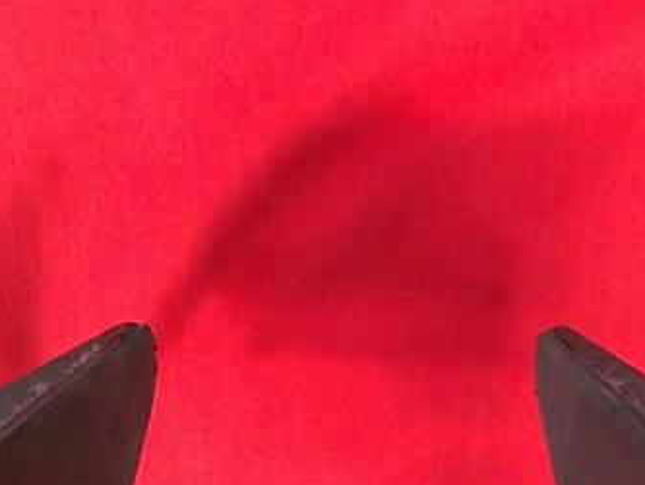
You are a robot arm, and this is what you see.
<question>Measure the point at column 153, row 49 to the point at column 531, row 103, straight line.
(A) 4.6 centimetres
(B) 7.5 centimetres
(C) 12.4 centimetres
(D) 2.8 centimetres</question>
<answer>B</answer>
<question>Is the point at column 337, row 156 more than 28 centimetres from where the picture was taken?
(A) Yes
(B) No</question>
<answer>B</answer>
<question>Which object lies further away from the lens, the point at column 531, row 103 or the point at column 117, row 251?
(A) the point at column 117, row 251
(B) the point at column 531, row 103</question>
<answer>A</answer>
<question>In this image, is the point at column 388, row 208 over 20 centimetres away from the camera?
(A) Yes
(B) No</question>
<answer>B</answer>
